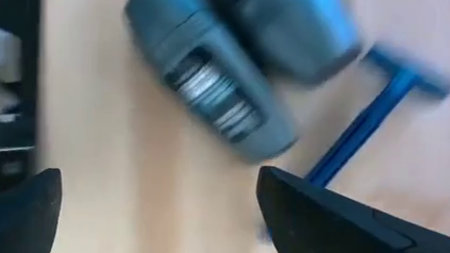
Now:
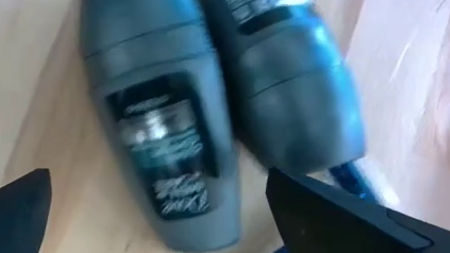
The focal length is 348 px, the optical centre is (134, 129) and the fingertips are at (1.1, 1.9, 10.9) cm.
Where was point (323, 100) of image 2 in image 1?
[309, 16]
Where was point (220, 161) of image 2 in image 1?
[249, 91]
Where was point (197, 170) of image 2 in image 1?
[238, 102]
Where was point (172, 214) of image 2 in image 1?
[234, 137]
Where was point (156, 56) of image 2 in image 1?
[182, 42]
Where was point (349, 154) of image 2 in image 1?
[344, 45]
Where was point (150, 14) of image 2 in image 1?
[170, 19]
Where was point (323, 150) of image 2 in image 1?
[321, 50]
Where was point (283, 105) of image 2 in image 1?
[282, 31]
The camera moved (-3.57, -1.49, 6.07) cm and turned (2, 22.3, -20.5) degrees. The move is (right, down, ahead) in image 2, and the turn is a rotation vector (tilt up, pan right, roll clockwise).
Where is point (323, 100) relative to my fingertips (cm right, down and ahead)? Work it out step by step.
Match in image 1: (309, 16)
Lens distortion: small
Corrected for the turn = (309, 16) rotated by (-2, -22.3, 20.5) degrees = (184, 79)
Parallax in x = 184 - 323 = -139 px
Pixels from centre = 184 - 134 = 50 px
Depth = (focal length · move right - pixels from centre · move ahead) / parallax = (348 · (-3.57) - 50 · 6.07) / (-139) = (-1242.36 - 303.5) / (-139) = -1545.86 / (-139) = 11.1 cm
Right of the camera = (x - centre x) · depth / focal length = (323 - 134) · 11.1 / 348 = 6.0 cm
Down from the camera = (y - centre y) · depth / focal length = (100 - 129) · 11.1 / 348 = -0.9 cm
Offset = (right, down, depth) - fingertips = (6.0, -0.9, 11.1) - (1.1, 1.9, 10.9) = (4.9, -2.8, 0.2) cm
Between the fingers? no
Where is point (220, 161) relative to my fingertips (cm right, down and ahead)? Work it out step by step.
Match in image 1: (249, 91)
Lens distortion: small
Corrected for the turn = (249, 91) rotated by (-2, -22.3, 20.5) degrees = (116, 122)
Parallax in x = 116 - 220 = -104 px
Pixels from centre = 116 - 134 = -18 px
Depth = (focal length · move right - pixels from centre · move ahead) / parallax = (348 · (-3.57) - (-18) · 6.07) / (-104) = (-1242.36 - (-109.26)) / (-104) = -1133.1 / (-104) = 10.9 cm
Right of the camera = (x - centre x) · depth / focal length = (220 - 134) · 10.9 / 348 = 2.7 cm
Down from the camera = (y - centre y) · depth / focal length = (161 - 129) · 10.9 / 348 = 1.0 cm
Offset = (right, down, depth) - fingertips = (2.7, 1.0, 10.9) - (1.1, 1.9, 10.9) = (1.6, -0.9, 0.0) cm
Between the fingers? yes
